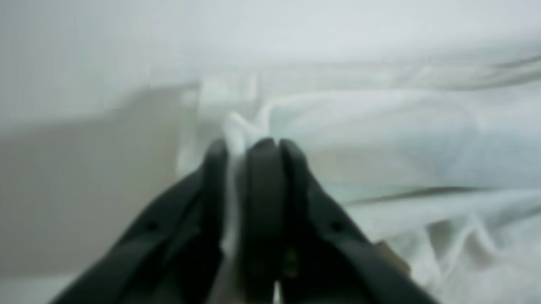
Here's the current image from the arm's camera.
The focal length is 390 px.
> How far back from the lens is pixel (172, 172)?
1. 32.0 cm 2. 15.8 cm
2
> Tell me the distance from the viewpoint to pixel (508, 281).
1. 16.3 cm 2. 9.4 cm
1
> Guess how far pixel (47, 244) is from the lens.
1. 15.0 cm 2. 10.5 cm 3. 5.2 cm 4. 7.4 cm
1
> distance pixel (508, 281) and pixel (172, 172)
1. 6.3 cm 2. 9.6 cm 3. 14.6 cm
3
